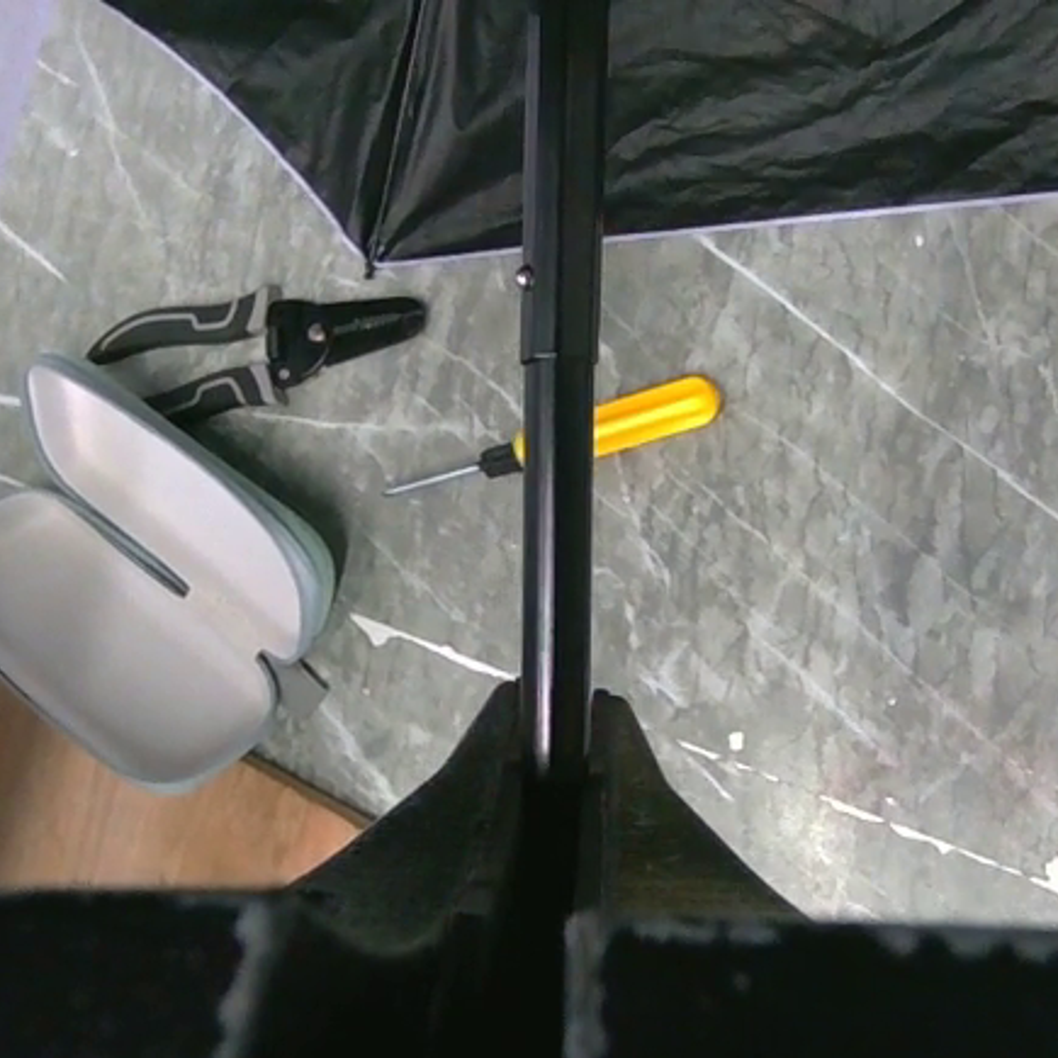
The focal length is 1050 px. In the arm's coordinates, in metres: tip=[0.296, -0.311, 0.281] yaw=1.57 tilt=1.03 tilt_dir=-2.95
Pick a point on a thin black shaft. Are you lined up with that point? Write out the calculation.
Thin black shaft: at (570, 96)
Going straight down, the gripper lands at: (808, 710)
Error right in the picture: about 0.017 m (as if seen from straight overhead; perspective puts the point's pixel left of the landing spot)
Error up in the picture: about 0.061 m
Picture right, in the arm's axes = (cos(yaw), sin(yaw)) = (cos(1.57), sin(1.57)) = (0.001, 1.000)
Picture up, in the arm's axes = (-sin(yaw), cos(yaw)) = (-1.000, 0.001)
Move = error right * picture right + error up * picture up = 0.017 * (0.001, 1.000) + 0.061 * (-1.000, 0.001) = (-0.061, 0.017) m
Target = tip + move = (0.296, -0.311) + (-0.061, 0.017) = (0.235, -0.294) m
Length of the move = sqrt((-0.061)^2 + 0.017^2) = 0.063 m
Lined up (within 0.02 m)? 0.063 >= 0.02, so no
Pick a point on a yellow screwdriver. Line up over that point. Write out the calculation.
Yellow screwdriver: at (665, 412)
Going straight down, the gripper lands at: (808, 710)
Error right in the picture: about -0.051 m
Error up in the picture: about 0.113 m
Picture right, in the arm's axes = (cos(yaw), sin(yaw)) = (cos(1.57), sin(1.57)) = (0.001, 1.000)
Picture up, in the arm's axes = (-sin(yaw), cos(yaw)) = (-1.000, 0.001)
Move = error right * picture right + error up * picture up = -0.051 * (0.001, 1.000) + 0.113 * (-1.000, 0.001) = (-0.113, -0.051) m
Target = tip + move = (0.296, -0.311) + (-0.113, -0.051) = (0.183, -0.362) m
Length of the move = sqrt((-0.113)^2 + (-0.051)^2) = 0.124 m
Lined up before the move (within 0.02 m)? 0.124 >= 0.02, so no
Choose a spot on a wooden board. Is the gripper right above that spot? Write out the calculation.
Wooden board: at (47, 825)
Going straight down, the gripper lands at: (808, 710)
Error right in the picture: about -0.349 m
Error up in the picture: about -0.058 m
Picture right, in the arm's axes = (cos(yaw), sin(yaw)) = (cos(1.57), sin(1.57)) = (0.001, 1.000)
Picture up, in the arm's axes = (-sin(yaw), cos(yaw)) = (-1.000, 0.001)
Move = error right * picture right + error up * picture up = -0.349 * (0.001, 1.000) + (-0.058) * (-1.000, 0.001) = (0.058, -0.349) m
Target = tip + move = (0.296, -0.311) + (0.058, -0.349) = (0.354, -0.660) m
Length of the move = sqrt(0.058^2 + (-0.349)^2) = 0.354 m
Lined up (within 0.02 m)? 0.354 >= 0.02, so no
